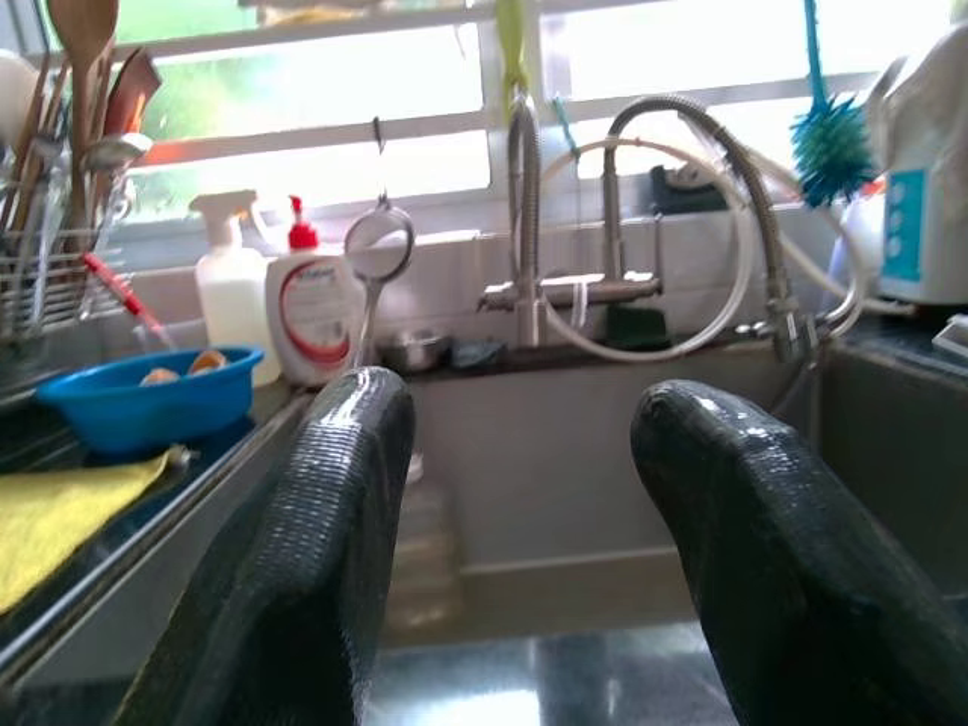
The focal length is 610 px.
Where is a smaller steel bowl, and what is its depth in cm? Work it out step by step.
Location: (412, 351)
Edges: (381, 355), (450, 348)
Size in pixels = √((450 − 381)² + (355 − 348)²) = 69 px
Physical size ≈ 7.1 cm
Depth = focal length × physical size / size in pixels = 610 × 7.1 / 69 = 62.8 cm
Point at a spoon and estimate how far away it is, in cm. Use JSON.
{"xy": [85, 23], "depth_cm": 49.7}
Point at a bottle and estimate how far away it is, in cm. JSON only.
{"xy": [230, 273], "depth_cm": 60.8}
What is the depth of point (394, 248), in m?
0.632
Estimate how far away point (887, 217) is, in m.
0.599
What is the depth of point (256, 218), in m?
0.612
